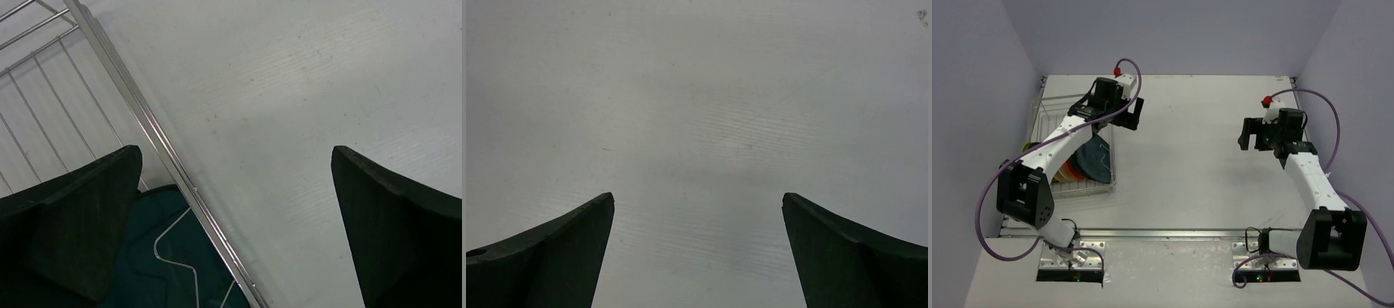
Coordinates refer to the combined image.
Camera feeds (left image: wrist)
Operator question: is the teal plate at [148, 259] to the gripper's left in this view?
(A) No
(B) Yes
(B) Yes

